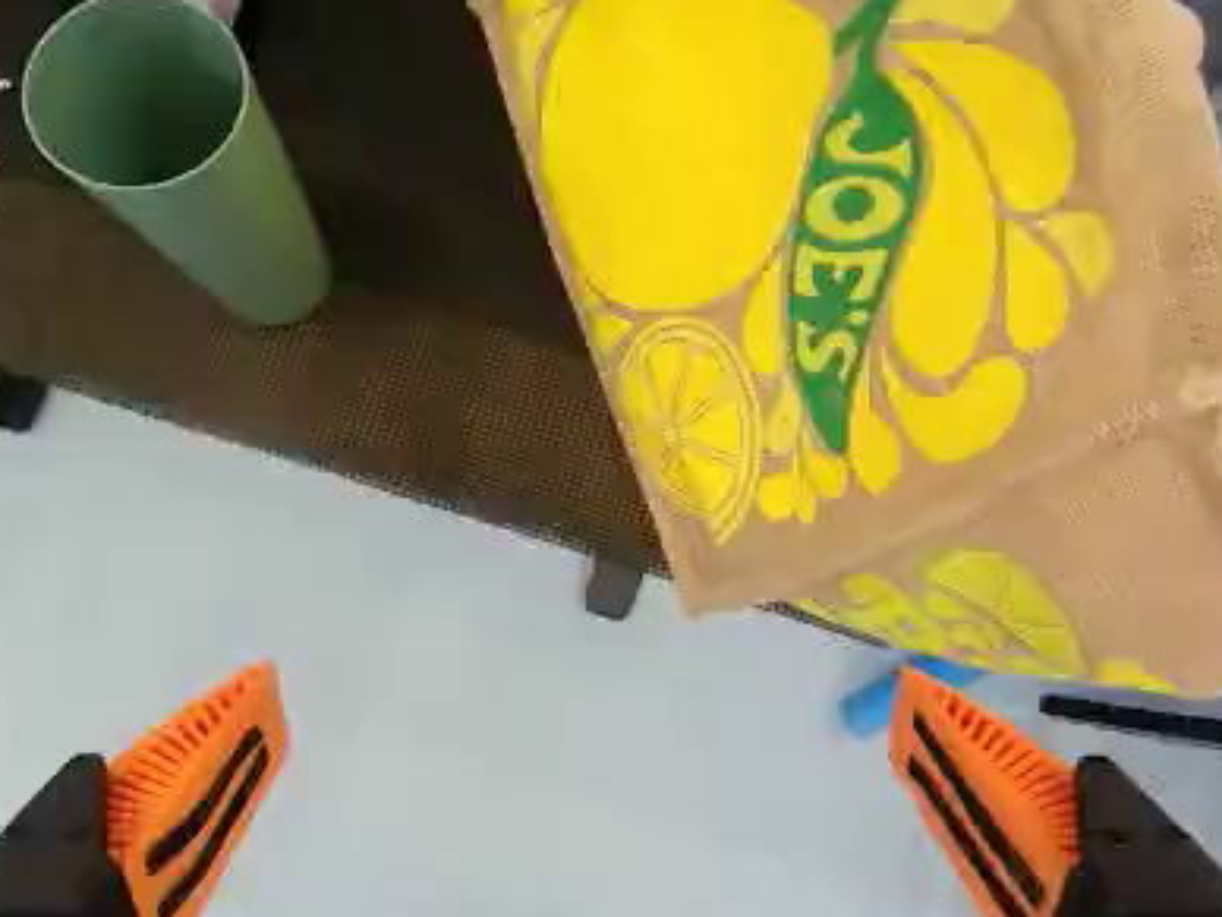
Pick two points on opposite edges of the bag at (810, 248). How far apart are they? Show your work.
Actual size ≈ 28.0 cm
Opposite edges: (586, 330), (1208, 104)
Size in pixels = √((1208 - 586)² + (330 - 104)²) = 662 px
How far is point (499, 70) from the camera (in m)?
0.462
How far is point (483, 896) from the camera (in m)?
1.006
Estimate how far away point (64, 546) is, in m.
1.018
